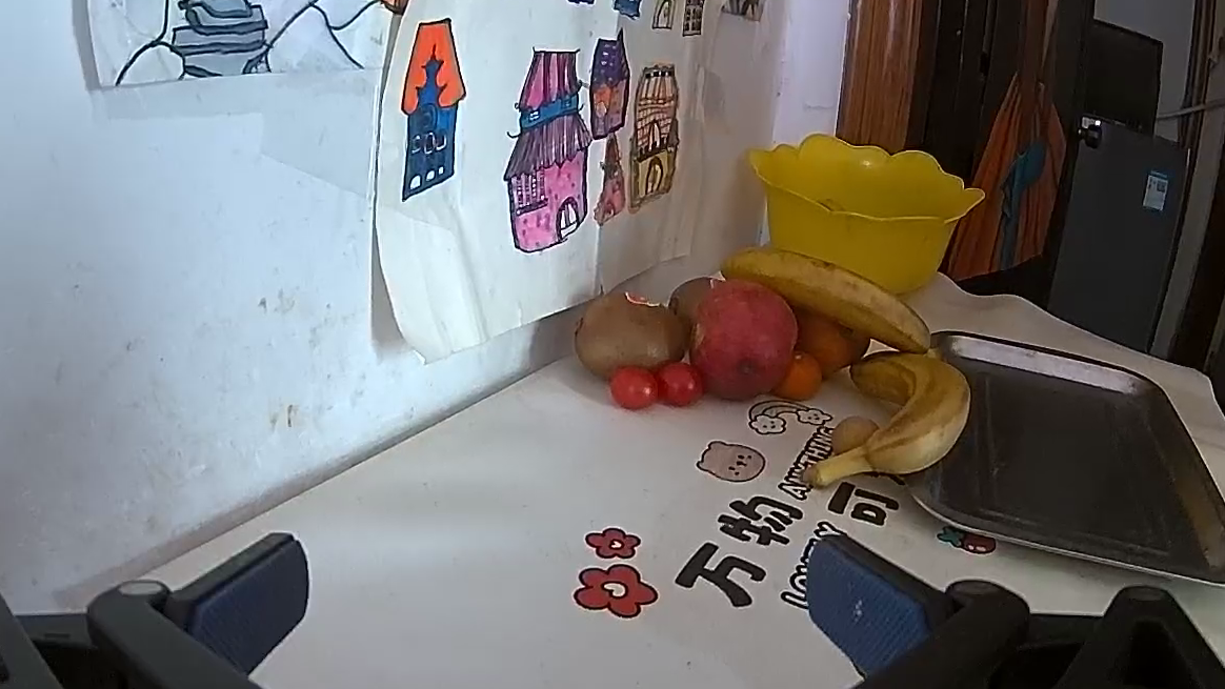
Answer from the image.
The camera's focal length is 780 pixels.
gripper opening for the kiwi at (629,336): 2 in.
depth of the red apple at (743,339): 17 in.
